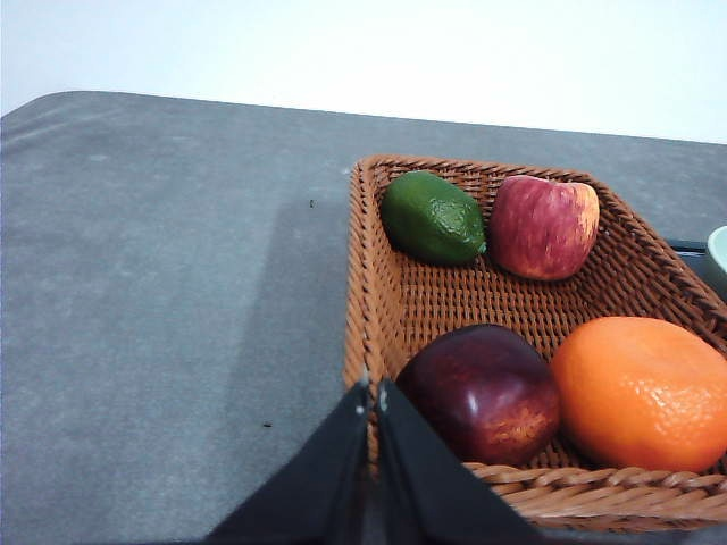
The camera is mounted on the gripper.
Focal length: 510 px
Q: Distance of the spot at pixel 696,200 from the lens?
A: About 21.9 inches
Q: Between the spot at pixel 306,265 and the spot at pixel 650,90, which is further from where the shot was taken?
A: The spot at pixel 650,90
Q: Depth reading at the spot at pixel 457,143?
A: About 25.3 inches
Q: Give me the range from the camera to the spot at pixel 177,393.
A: About 10.6 inches
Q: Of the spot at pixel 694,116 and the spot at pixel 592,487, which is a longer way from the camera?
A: The spot at pixel 694,116
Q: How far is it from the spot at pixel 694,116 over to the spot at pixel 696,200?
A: About 9.5 inches
